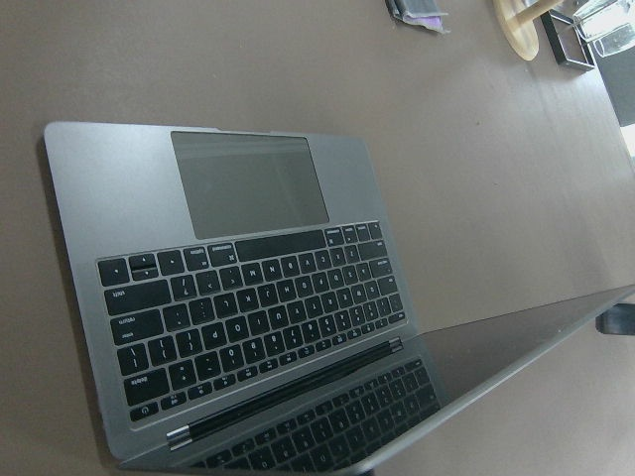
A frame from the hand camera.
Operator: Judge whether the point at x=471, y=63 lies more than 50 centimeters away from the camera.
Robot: yes
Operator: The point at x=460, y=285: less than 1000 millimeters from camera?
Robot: yes
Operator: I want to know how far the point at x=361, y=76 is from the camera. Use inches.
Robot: about 21.1 inches
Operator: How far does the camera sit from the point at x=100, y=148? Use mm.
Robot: about 309 millimeters
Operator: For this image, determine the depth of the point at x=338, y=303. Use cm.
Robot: about 40.8 centimeters
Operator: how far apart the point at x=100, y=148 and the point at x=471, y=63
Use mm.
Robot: about 620 millimeters
